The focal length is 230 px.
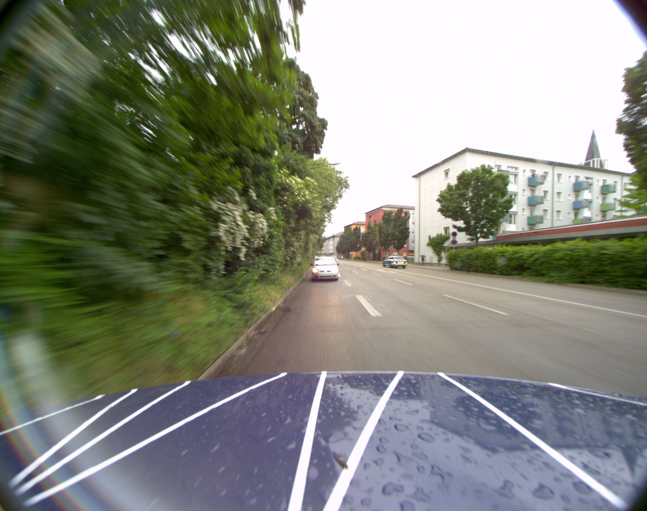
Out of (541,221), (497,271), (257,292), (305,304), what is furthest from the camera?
(541,221)

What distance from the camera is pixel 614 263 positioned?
35.7ft

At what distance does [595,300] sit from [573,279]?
6.02 metres

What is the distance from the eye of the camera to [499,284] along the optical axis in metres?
12.7

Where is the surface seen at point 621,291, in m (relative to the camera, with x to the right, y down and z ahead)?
(13.51, 1.52, 10.33)

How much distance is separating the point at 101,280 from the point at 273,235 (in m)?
5.32

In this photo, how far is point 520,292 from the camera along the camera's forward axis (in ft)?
32.1

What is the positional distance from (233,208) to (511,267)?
19884 mm

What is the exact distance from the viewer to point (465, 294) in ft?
30.0

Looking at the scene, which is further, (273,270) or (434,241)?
(434,241)

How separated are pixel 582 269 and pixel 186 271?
18.3 metres

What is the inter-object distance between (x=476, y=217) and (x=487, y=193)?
2.22m

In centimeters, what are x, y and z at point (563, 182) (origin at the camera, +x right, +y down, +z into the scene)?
(3585, -1138, 3409)

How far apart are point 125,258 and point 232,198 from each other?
9.64 ft

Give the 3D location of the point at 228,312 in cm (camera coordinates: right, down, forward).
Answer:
(-208, 118, 488)

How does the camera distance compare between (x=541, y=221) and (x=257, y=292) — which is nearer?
(x=257, y=292)

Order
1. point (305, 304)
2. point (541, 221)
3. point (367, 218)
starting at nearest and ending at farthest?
point (305, 304) → point (541, 221) → point (367, 218)

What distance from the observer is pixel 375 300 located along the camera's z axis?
8.36 m

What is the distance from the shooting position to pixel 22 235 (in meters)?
1.93

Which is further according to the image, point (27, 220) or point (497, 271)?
point (497, 271)

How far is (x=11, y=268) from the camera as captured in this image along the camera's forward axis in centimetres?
181

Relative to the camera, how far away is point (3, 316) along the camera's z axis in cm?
154

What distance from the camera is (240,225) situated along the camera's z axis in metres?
5.68
